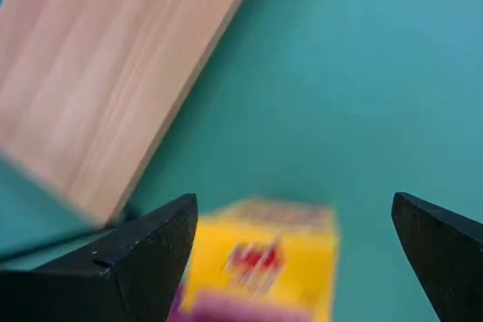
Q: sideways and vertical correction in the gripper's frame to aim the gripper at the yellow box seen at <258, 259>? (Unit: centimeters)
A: 2 centimeters left, 3 centimeters down
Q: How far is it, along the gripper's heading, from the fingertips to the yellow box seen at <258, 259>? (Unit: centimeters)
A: Roughly 1 centimeter
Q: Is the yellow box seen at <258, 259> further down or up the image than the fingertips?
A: Down
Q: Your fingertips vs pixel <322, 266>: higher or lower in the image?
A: Higher
